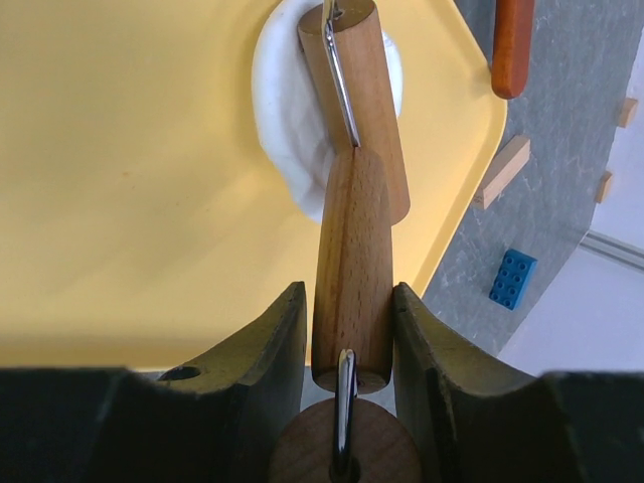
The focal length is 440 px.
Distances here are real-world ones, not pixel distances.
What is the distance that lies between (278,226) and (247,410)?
0.174m

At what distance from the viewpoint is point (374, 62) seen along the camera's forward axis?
16.1 cm

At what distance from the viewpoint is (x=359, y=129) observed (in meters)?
0.173

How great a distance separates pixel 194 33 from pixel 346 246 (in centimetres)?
9.3

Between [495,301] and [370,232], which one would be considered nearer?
[370,232]

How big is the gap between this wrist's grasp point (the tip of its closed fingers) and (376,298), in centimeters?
2.2

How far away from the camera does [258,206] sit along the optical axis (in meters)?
0.209

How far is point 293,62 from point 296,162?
37mm

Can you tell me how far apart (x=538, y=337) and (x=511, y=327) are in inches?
3.54

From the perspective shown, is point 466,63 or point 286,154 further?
point 466,63

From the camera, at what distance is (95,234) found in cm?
16.2

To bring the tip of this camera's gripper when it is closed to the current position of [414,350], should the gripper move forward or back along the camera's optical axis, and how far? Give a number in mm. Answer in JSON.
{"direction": "back", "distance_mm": 60}

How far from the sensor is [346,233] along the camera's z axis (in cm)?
14.2

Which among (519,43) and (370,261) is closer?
(370,261)

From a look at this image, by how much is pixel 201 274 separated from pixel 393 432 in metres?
0.136

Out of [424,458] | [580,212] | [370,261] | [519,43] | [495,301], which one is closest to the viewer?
[424,458]

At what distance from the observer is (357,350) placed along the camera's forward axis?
0.117m

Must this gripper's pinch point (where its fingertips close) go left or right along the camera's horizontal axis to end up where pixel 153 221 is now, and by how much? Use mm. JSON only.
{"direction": "left", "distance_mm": 75}

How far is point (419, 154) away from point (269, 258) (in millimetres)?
124

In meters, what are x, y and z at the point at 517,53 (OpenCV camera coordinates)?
(0.119, -0.114, 0.256)

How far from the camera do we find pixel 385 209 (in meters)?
0.156

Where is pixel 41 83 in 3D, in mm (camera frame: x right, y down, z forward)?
(-82, -47, 133)

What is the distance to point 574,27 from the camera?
1.217ft

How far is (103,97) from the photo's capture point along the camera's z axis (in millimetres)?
146

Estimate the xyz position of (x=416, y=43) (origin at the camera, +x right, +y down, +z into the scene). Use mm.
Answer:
(52, -109, 236)

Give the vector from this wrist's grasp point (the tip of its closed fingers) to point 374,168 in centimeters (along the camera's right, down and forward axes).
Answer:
(1.2, -4.5, 1.6)

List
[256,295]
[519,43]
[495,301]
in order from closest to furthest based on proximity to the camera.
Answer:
[256,295]
[519,43]
[495,301]
